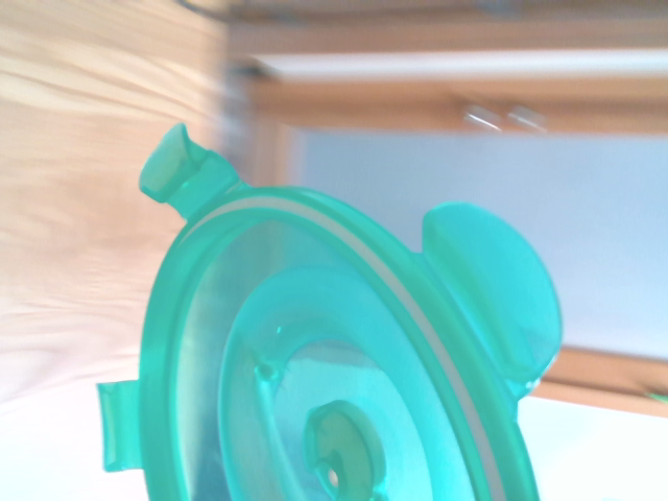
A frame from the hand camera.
the point at (94, 247) depth estimate ... 0.52 m
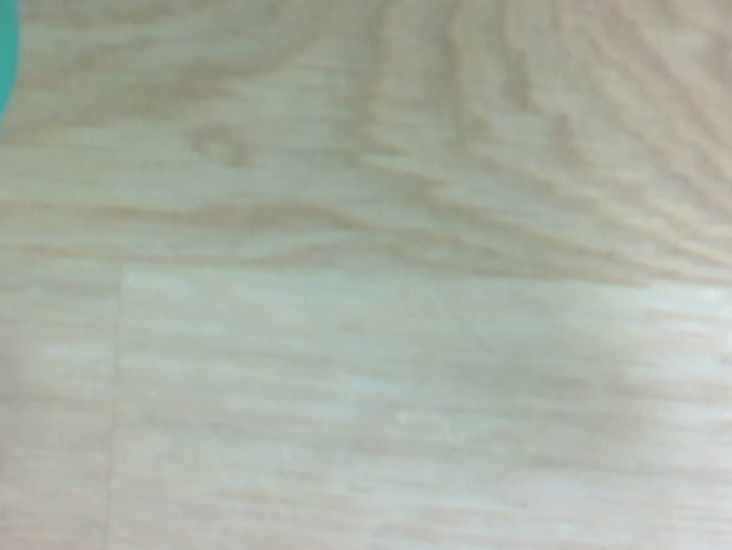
the point at (539, 530) depth estimate ... 0.20 m
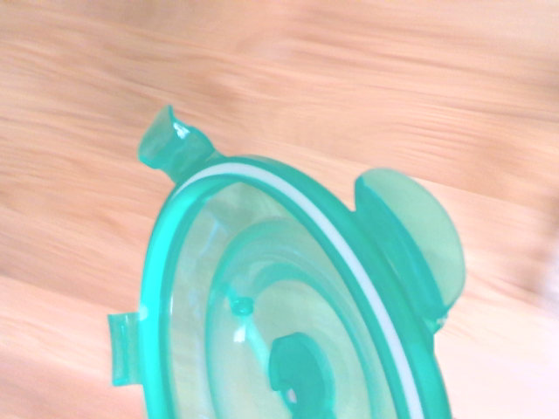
the point at (348, 61) depth estimate ... 0.35 m
